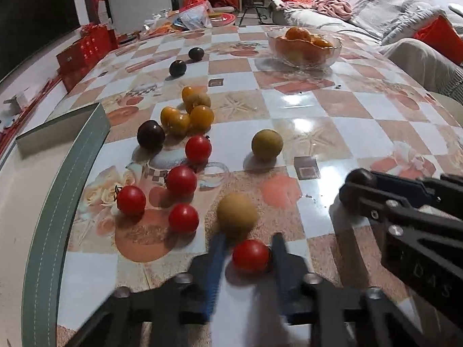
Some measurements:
Q: Assuming grippers parked at each side edge of the image and the closer one picks things up, will the left gripper pick up the dark fruit at pixel (151, 134)?
A: Yes.
Q: Suppose the image is mirrored so that its left and right trade places. Is the dark fruit at pixel (151, 134) then on the left or right side?
A: Right.
